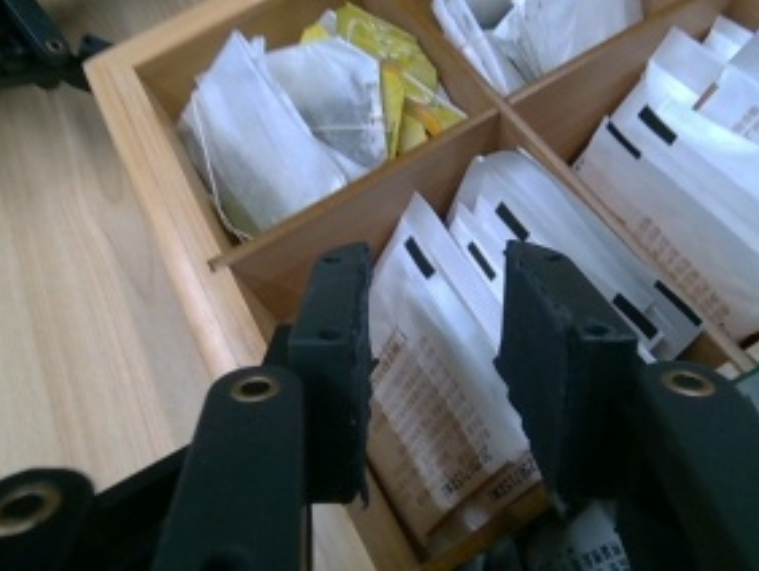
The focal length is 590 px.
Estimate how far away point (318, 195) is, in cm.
14.0
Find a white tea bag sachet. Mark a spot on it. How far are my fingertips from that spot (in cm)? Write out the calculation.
Where the fingertips would meet: at (435, 281), depth ≈ 11.2 cm
White tea bag sachet: at (448, 434), depth ≈ 11.6 cm
Forward = object depth - fingertip depth = 11.6 - 11.2 = 0.4 cm
Right of the fingertips ≈ 0.3 cm
Down from the fingertips ≈ 3.1 cm
Total distance = sqrt(forward^2 + right^2 + down^2) = sqrt(0.4^2 + 0.3^2 + 3.1^2) = 3.1 cm
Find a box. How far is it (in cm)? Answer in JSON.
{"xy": [238, 281], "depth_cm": 12.2}
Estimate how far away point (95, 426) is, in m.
0.19
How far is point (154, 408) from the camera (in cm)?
18.7
